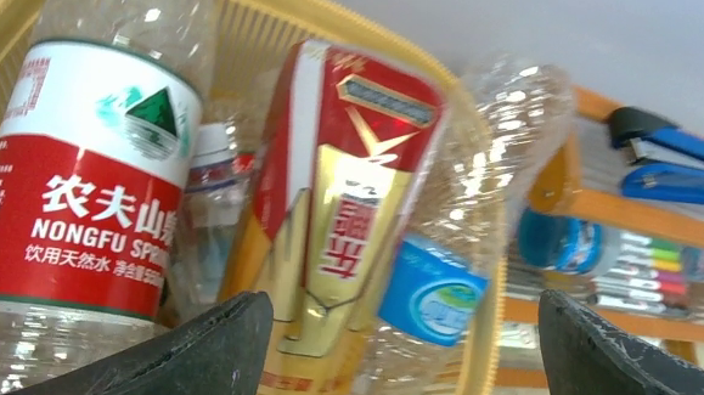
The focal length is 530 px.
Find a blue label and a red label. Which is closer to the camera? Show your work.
Blue label: at (434, 293), depth ≈ 24.5 cm
Red label: at (68, 226), depth ≈ 16.3 cm
Depths: 16.3 < 24.5
Closer to the camera: red label
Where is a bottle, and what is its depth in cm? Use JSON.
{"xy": [44, 306], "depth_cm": 15.7}
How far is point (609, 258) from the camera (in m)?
0.467
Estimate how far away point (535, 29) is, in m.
0.386
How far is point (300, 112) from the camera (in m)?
0.195
